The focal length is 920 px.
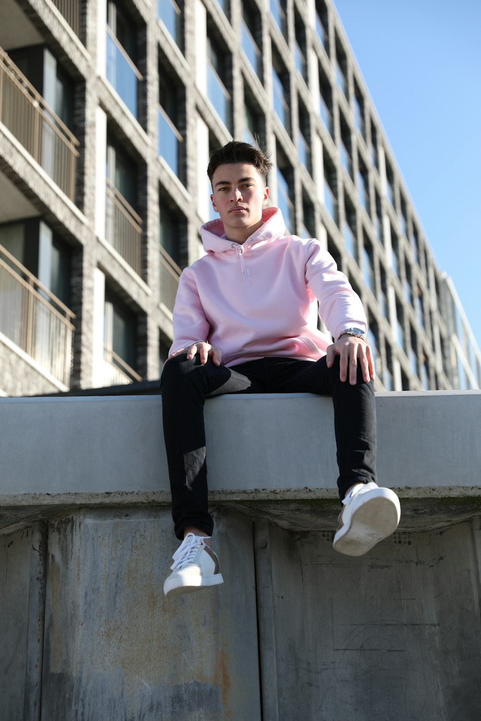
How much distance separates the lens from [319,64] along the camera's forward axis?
3253cm

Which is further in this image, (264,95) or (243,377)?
(264,95)

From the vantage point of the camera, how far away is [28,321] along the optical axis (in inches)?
579

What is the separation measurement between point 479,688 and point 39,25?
1472cm

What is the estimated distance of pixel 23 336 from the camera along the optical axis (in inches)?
576

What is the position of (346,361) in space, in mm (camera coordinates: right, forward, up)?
(385, 3371, -4)

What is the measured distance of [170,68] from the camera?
20.2 m

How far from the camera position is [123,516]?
346 centimetres

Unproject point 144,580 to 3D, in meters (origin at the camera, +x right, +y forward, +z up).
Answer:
(-0.35, 3.36, -0.80)

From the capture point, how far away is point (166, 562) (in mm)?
3389

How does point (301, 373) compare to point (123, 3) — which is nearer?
point (301, 373)

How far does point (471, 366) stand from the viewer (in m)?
58.4

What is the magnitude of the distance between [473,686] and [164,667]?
1175 mm

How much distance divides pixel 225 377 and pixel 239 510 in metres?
0.52

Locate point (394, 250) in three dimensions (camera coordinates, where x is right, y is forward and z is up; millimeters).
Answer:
(6775, 40594, 4851)

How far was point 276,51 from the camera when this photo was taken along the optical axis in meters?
27.8

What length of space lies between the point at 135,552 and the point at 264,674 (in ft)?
2.12

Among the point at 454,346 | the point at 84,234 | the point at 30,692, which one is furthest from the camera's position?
the point at 454,346

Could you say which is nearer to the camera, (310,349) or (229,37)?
(310,349)

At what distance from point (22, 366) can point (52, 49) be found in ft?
19.7

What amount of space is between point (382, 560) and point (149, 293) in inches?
574

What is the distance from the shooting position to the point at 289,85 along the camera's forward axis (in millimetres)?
28312

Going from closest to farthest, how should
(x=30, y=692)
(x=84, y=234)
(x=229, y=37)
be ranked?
(x=30, y=692) → (x=84, y=234) → (x=229, y=37)
